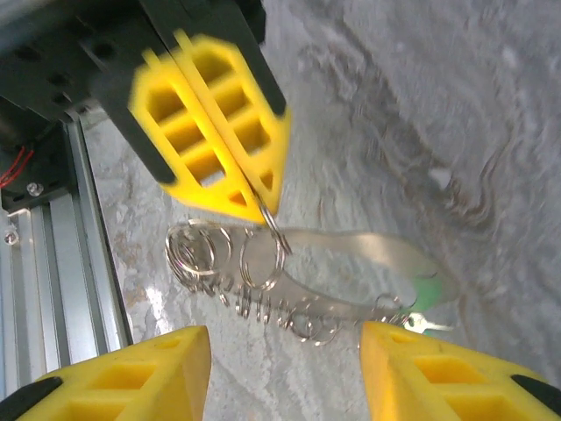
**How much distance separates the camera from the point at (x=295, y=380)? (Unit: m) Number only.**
0.239

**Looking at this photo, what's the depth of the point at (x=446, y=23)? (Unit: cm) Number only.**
40.0

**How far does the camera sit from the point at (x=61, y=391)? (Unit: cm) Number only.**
6.1

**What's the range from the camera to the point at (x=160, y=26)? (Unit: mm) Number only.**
101

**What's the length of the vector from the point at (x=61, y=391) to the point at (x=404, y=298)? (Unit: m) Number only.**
0.239

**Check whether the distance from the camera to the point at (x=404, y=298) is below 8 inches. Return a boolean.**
False

